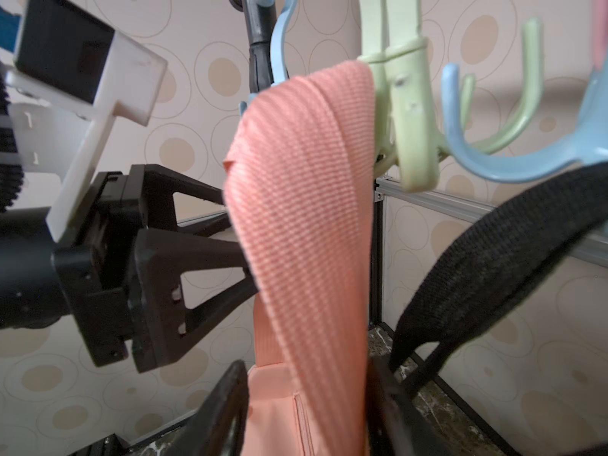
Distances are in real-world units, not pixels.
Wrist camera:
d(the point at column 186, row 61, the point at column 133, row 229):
40.3 cm.
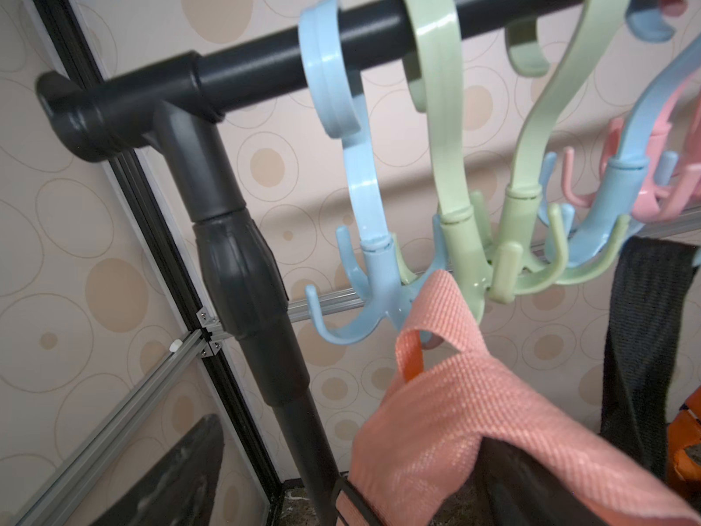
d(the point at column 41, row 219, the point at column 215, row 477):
43.6 cm.
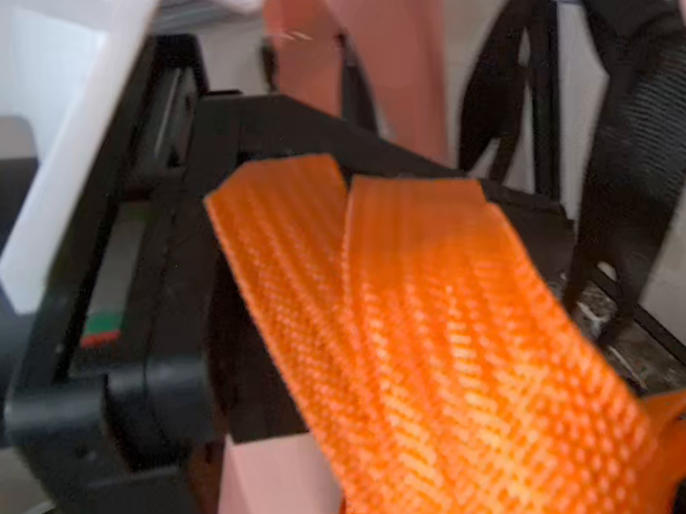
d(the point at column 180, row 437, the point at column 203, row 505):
2.0 cm.
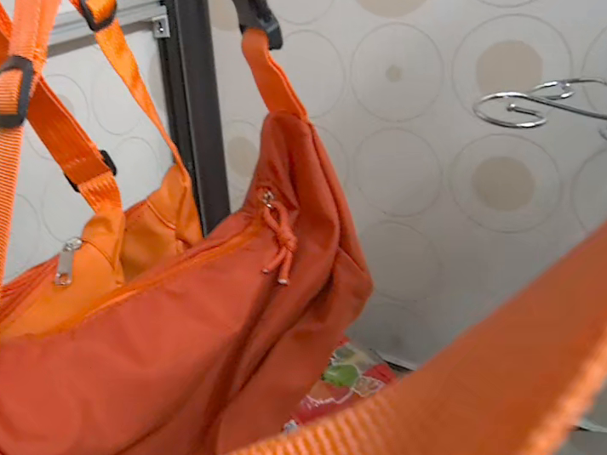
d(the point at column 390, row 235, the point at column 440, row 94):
18.0 cm.
